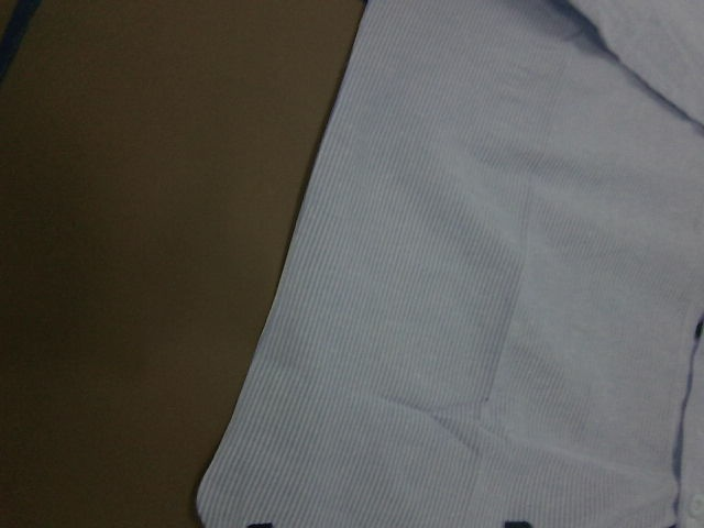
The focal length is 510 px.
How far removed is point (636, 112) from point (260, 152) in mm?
232

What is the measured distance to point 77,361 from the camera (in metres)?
0.222

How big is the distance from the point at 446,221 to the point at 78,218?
6.87 inches

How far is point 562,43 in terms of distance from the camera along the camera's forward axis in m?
0.301

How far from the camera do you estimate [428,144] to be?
26.7cm

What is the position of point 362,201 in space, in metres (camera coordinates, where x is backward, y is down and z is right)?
(-0.258, -0.033, 0.005)

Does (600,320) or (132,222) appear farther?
(600,320)

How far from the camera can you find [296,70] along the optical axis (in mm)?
258

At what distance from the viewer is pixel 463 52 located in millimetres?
282

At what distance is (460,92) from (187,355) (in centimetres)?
19.6

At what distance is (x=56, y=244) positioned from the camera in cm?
22.4

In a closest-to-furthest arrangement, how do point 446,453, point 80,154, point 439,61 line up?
point 80,154, point 446,453, point 439,61

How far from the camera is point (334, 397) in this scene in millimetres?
242

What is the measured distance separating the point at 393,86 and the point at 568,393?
0.628 ft

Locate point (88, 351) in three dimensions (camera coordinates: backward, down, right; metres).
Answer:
(-0.223, 0.037, -0.115)

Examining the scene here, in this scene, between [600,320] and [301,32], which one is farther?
[600,320]

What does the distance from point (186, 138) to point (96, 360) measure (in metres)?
0.109

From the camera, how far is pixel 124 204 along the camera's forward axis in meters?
0.232

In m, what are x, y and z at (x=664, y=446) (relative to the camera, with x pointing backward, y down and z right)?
(-0.301, 0.106, 0.185)

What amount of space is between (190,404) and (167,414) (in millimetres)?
11

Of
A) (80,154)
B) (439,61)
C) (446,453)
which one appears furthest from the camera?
(439,61)

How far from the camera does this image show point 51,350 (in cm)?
22.0

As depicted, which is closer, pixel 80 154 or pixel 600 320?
pixel 80 154
